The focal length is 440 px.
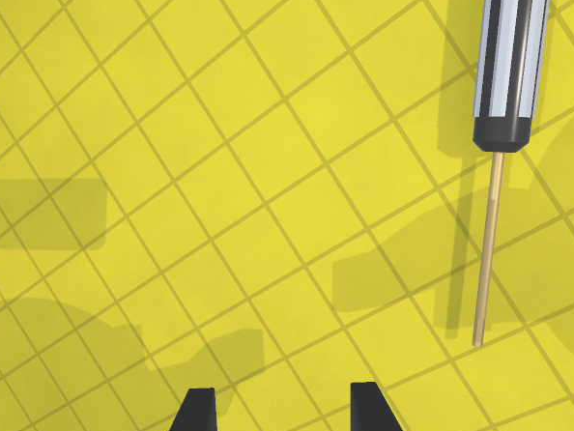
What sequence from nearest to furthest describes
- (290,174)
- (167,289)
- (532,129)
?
(532,129) → (290,174) → (167,289)

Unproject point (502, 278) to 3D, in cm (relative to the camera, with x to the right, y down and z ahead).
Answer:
(7.1, 2.1, 14.8)

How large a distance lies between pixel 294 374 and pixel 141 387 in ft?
0.234

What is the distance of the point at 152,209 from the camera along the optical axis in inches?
7.05

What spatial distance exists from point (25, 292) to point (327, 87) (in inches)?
6.47

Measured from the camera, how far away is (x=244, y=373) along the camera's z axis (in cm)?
18.0

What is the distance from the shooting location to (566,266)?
14.2cm

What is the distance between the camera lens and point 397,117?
5.83 inches

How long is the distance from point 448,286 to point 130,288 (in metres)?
0.127

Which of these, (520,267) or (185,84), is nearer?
(520,267)

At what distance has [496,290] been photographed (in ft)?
0.488

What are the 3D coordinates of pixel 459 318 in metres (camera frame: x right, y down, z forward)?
(0.059, 0.035, 0.153)

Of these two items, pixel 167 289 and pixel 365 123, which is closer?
pixel 365 123

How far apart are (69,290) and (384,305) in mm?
137

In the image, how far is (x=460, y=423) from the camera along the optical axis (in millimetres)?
159

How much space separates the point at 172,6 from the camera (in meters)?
0.163

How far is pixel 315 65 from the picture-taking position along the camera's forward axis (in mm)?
152
